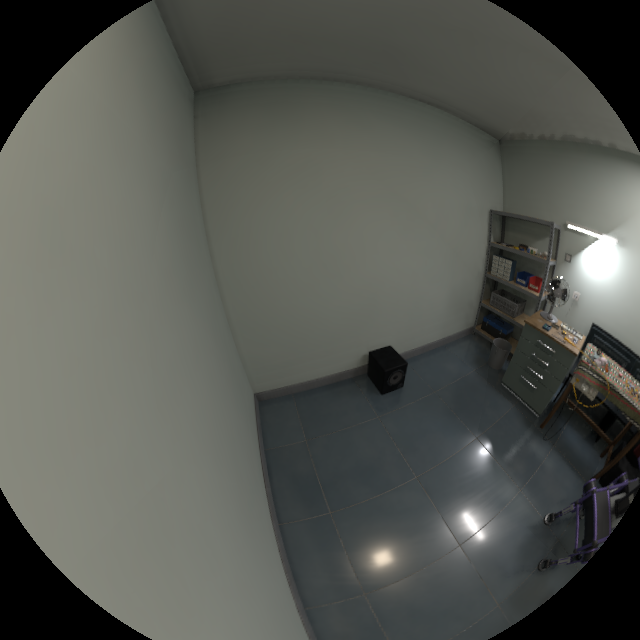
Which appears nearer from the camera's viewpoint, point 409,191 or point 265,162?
point 265,162

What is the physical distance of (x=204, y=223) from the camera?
1.143 metres

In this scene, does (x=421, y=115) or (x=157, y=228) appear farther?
(x=421, y=115)

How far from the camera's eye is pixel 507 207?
5.452 feet

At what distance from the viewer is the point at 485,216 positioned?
170.9 cm

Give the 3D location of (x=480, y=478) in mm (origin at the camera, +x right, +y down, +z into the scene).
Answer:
(1099, 1085, 915)

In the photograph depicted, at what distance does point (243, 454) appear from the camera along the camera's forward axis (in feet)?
3.056

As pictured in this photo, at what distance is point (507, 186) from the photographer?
1.535 metres

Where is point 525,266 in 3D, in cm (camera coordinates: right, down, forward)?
(239.5, -62.4, 167.8)

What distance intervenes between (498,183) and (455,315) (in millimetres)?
1735

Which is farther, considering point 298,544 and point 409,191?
point 409,191

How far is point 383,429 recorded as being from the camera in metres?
1.484

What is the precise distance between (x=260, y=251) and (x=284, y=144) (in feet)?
2.429

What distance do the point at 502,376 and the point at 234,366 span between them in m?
2.527

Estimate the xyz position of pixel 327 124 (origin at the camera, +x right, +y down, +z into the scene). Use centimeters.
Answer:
(5.0, -130.9, 104.3)

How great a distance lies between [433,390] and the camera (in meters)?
1.742

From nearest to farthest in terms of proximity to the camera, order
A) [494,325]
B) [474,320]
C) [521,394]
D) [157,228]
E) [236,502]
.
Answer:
[157,228]
[236,502]
[521,394]
[494,325]
[474,320]

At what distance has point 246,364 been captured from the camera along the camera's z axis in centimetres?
167.0

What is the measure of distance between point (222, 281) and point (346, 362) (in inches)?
49.81

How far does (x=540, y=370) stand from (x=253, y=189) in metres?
2.548

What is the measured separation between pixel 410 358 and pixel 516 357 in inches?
44.66

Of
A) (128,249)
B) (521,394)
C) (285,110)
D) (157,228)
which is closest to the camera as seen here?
(128,249)

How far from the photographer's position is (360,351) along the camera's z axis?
1.950 meters
